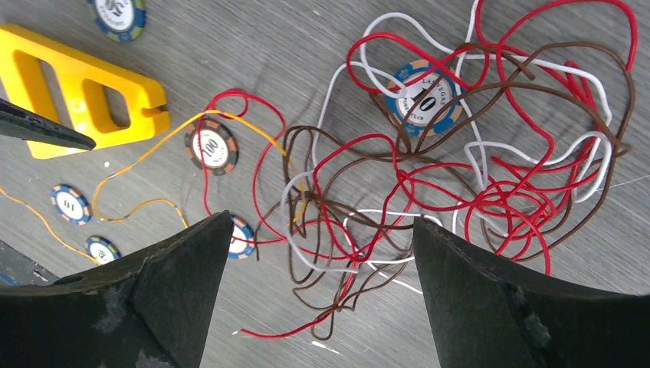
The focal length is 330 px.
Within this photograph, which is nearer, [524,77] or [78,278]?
[78,278]

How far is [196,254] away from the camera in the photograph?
11.2 cm

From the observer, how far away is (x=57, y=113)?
0.828 ft

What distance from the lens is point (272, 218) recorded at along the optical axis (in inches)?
9.43

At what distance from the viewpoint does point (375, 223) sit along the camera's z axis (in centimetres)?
19.7

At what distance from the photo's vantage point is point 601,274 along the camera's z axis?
190mm

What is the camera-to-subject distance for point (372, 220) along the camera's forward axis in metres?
0.217

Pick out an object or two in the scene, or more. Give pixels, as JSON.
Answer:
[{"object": "orange cable", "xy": [144, 156]}]

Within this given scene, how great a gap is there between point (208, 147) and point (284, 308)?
5.80 inches

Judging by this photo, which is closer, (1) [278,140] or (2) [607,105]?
(2) [607,105]

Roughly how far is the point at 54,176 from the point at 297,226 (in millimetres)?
228

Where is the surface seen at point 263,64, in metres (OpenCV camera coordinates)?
(-0.037, -0.070, 0.191)

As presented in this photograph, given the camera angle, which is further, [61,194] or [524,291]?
[61,194]

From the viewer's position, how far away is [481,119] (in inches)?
6.77

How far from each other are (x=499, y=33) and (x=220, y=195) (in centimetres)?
19.9

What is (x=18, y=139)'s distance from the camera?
0.914 feet

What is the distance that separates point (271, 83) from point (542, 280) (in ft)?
0.546

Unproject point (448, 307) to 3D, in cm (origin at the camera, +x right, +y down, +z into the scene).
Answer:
(3.9, 4.0, 10.7)
